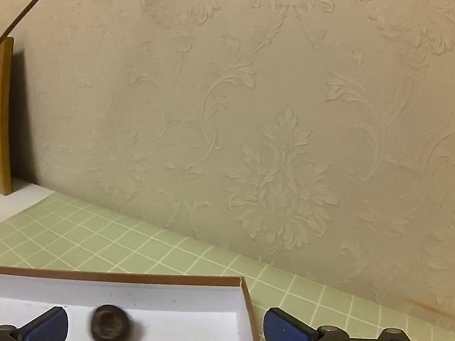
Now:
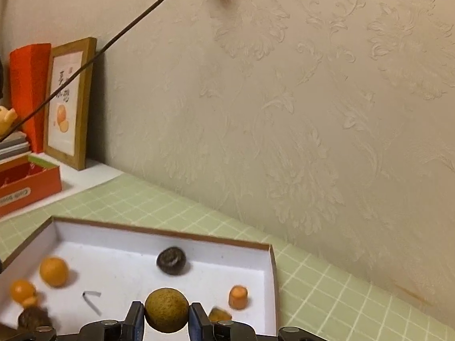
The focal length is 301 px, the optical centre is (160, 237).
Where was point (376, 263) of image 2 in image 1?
[383, 277]
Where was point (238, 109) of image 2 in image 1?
[180, 93]
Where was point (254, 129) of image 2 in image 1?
[203, 117]
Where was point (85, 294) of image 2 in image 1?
out of view
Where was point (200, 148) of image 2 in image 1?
[136, 151]
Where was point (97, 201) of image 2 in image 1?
[17, 234]
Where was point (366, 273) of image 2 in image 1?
[370, 291]
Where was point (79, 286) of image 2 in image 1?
out of view
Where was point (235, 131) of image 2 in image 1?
[178, 122]
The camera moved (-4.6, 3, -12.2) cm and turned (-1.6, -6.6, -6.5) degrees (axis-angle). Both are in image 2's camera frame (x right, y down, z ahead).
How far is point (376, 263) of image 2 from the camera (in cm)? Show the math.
Same point in image 1: (383, 277)
Lens distortion: too large to triangulate
Estimated depth ≈ 36.6 cm
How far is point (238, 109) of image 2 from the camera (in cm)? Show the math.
Same point in image 1: (180, 93)
Lens distortion: too large to triangulate
Estimated depth ≈ 45.6 cm
